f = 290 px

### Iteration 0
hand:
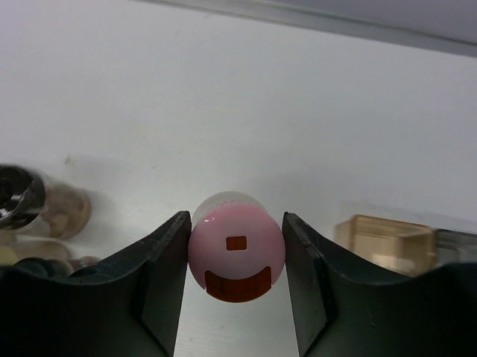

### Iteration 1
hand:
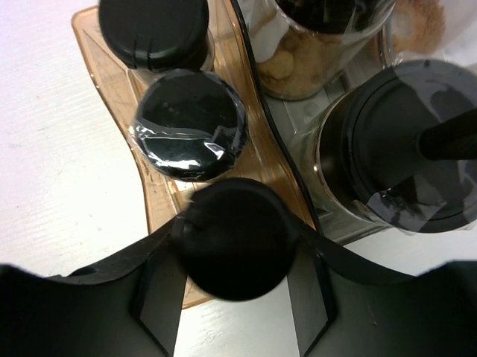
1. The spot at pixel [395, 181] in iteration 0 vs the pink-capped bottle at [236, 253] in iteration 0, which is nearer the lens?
The pink-capped bottle at [236, 253] in iteration 0, I think.
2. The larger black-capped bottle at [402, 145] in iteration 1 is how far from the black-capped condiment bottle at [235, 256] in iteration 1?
It comes to 71 mm.
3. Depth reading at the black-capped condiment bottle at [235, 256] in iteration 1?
The depth is 112 mm.
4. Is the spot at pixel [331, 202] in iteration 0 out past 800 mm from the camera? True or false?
false
